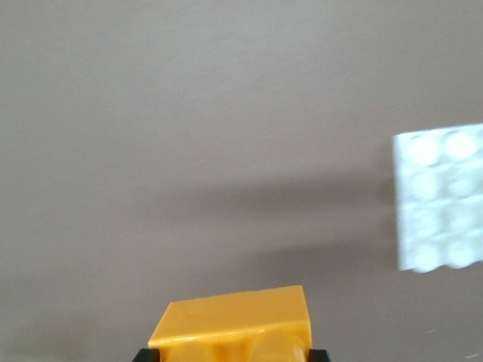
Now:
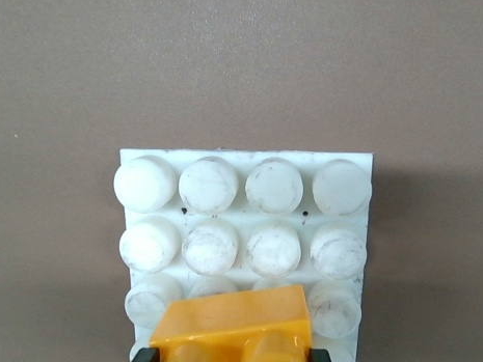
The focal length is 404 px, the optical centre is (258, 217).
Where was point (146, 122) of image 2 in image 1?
[411, 114]
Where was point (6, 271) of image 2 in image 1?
[318, 220]
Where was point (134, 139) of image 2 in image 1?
[403, 125]
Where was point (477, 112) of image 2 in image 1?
out of view
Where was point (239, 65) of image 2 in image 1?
[467, 73]
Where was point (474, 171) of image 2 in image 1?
out of view
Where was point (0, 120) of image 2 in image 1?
[321, 125]
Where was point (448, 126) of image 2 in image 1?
out of view
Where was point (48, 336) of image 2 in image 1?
[343, 260]
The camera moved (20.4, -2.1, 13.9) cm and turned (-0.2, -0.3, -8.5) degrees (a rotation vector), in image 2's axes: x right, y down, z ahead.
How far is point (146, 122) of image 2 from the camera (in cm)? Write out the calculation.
Same point in image 1: (411, 114)
Lens distortion: small
Corrected for the turn = (411, 114) rotated by (0.2, 0.3, 8.5) degrees = (427, 136)
Disparity in x = 427 − 146 = 281 px
Pixels from centre = 427 − 258 = 169 px
Depth = (focal length × move right − pixels from centre × move ahead) / disparity = (404 × 20.4 − 169 × 13.9) / 281 = (8241.6 − 2349.1) / 281 = 5892.5 / 281 = 21.0 cm
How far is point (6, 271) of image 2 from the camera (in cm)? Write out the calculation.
Same point in image 1: (318, 220)
Lens distortion: small
Corrected for the turn = (318, 220) rotated by (0.2, 0.3, 8.5) degrees = (319, 228)
Disparity in x = 319 − 6 = 313 px
Pixels from centre = 319 − 258 = 61 px
Depth = (focal length × move right − pixels from centre × move ahead) / disparity = (404 × 20.4 − 61 × 13.9) / 313 = (8241.6 − 847.9) / 313 = 7393.7 / 313 = 23.6 cm
